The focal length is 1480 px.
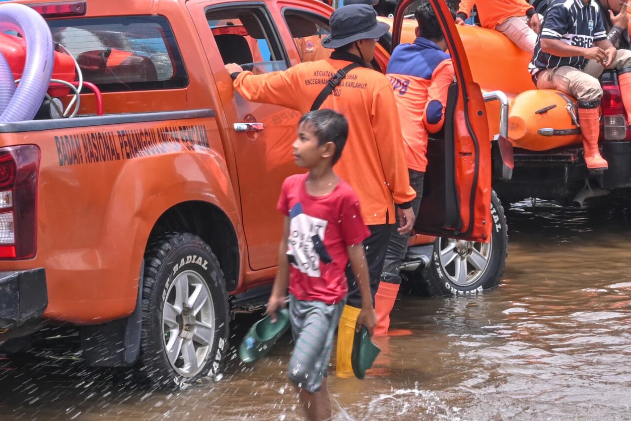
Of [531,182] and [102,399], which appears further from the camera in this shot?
[531,182]

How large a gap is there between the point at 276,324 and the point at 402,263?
248 centimetres

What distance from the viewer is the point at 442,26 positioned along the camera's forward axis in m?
8.00

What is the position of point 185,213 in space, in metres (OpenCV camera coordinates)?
(-0.62, 0.01, 7.02)

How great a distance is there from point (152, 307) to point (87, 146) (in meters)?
0.81

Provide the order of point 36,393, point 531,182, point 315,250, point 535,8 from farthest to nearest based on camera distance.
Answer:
point 535,8 > point 531,182 > point 36,393 > point 315,250

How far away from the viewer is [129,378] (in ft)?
22.1

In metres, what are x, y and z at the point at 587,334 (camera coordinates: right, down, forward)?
(1.50, 0.68, 8.34)

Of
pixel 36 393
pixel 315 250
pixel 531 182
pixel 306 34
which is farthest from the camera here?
pixel 531 182

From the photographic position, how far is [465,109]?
26.8ft

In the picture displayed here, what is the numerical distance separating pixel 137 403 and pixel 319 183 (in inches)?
58.6

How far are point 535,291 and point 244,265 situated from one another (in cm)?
297

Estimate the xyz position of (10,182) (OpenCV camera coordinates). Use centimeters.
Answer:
(-121, -11, 582)

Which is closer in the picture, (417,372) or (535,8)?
(417,372)

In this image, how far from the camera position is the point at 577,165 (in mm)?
11033

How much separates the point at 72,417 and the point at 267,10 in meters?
2.59

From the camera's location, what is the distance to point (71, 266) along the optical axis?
19.9 feet

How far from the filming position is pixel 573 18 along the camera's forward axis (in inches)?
431

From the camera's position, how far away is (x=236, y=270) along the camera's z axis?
7265mm

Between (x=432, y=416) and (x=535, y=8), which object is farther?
(x=535, y=8)

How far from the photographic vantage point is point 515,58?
11386 millimetres

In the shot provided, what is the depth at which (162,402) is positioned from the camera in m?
6.69

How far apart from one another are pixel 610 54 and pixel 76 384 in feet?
18.0
